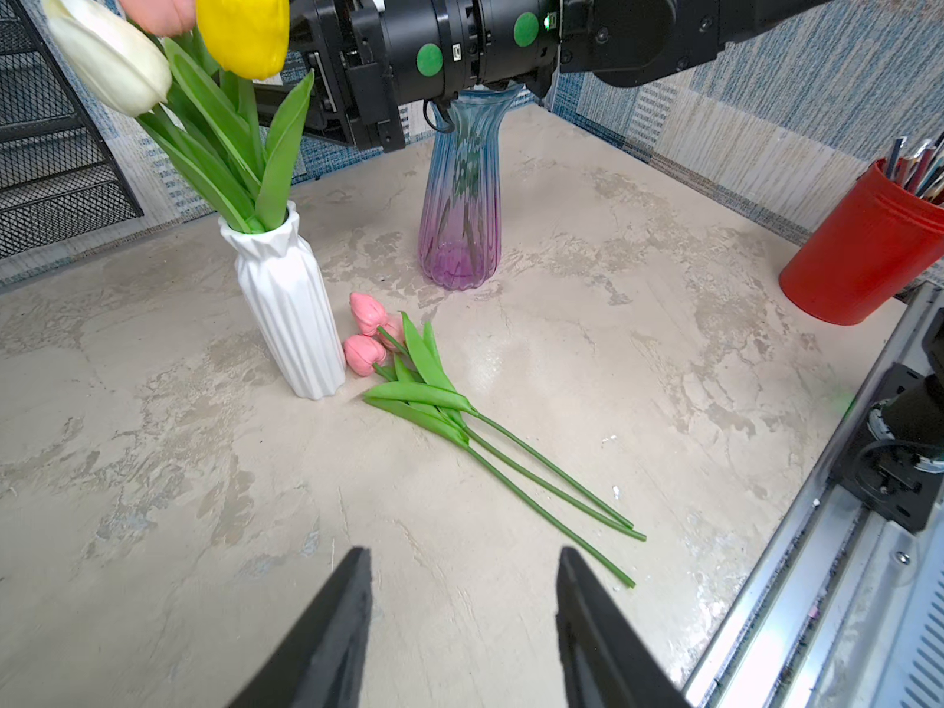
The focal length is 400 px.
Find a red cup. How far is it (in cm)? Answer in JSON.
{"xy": [884, 234], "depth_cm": 43.1}
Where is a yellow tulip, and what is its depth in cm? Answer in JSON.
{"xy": [243, 28], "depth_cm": 15.2}
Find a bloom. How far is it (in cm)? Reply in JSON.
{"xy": [117, 62], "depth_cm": 16.0}
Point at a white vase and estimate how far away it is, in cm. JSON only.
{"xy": [279, 271], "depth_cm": 28.2}
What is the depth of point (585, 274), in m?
0.538
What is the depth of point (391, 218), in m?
0.586
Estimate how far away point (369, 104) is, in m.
0.213
